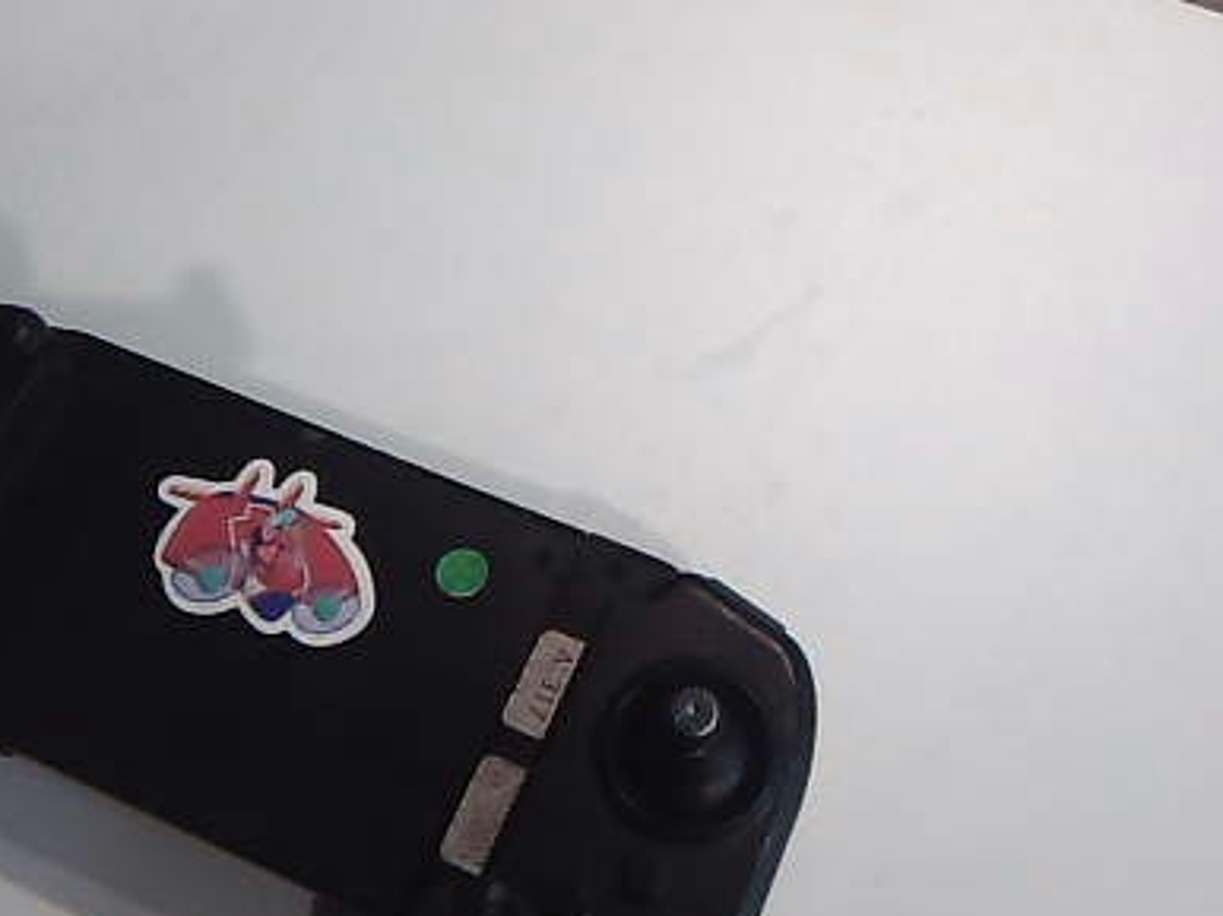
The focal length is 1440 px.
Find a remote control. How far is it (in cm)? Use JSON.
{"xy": [514, 736], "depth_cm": 25.1}
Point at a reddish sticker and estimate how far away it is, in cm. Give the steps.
Location: (248, 546)
Endpoints: (156, 553), (359, 553)
Span in the image = 359 − 156 = 203 px
Real span ≈ 3.8 cm
Distance from the camera = focal length × real span / span in the image = 1440 × 3.8 / 203 = 27.0 cm
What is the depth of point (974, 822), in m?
0.271
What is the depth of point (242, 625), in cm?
26.4
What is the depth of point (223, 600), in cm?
26.7
